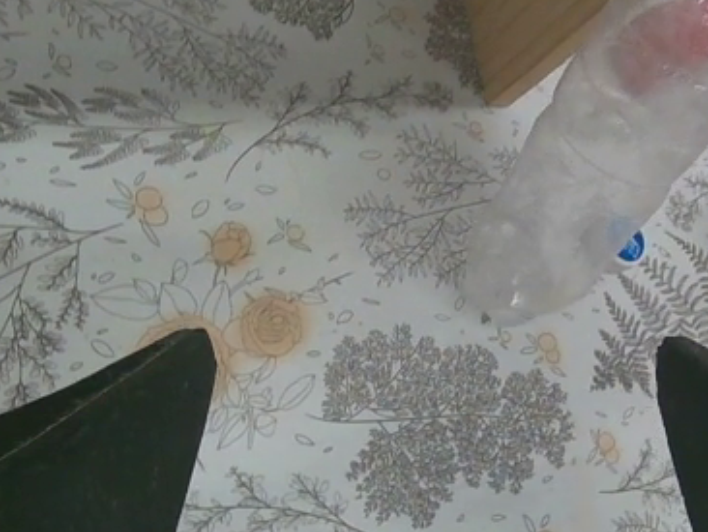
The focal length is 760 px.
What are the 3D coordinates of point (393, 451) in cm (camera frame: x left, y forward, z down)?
(-1.8, 34.0, 8.3)

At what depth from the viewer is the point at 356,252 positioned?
1.171ft

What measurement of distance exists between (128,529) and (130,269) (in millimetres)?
215

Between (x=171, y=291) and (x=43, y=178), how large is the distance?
0.220ft

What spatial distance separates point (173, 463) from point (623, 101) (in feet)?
0.663

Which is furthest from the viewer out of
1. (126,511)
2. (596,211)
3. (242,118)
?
(242,118)

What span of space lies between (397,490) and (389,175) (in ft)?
0.486

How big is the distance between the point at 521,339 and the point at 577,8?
6.28 inches

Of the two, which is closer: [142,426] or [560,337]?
[142,426]

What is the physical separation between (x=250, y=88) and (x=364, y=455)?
0.175m

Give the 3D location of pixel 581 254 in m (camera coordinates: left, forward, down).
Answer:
(-0.099, 0.323, -0.005)

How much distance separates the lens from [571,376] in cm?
38.1

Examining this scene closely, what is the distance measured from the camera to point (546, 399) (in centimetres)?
37.3

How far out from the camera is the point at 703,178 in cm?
44.7

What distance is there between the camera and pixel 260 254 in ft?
1.118

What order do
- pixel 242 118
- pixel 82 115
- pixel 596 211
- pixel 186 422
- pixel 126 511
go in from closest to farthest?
pixel 126 511 < pixel 186 422 < pixel 596 211 < pixel 82 115 < pixel 242 118

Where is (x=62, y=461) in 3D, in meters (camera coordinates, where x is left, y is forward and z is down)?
(0.036, 0.098, 0.024)

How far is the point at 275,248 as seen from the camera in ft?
1.128

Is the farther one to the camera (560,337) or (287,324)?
(560,337)

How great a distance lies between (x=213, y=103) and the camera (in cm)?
35.0

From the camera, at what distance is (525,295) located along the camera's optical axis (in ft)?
1.163

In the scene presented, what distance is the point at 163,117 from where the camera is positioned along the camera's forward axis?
13.43 inches

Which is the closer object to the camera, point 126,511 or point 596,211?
point 126,511
